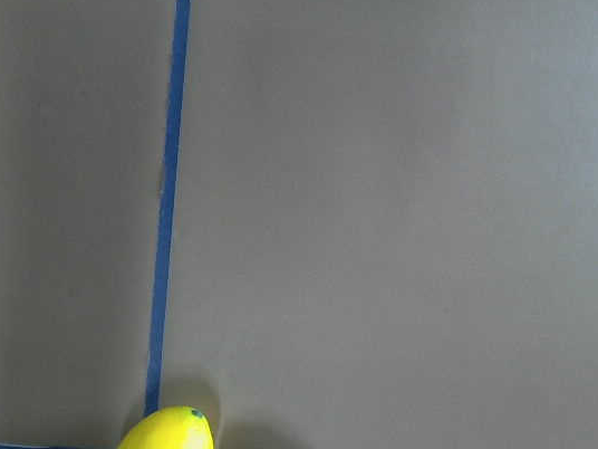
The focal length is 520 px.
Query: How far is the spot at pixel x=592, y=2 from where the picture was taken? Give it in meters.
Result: around 0.366 m
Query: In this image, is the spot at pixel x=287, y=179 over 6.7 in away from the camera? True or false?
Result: true
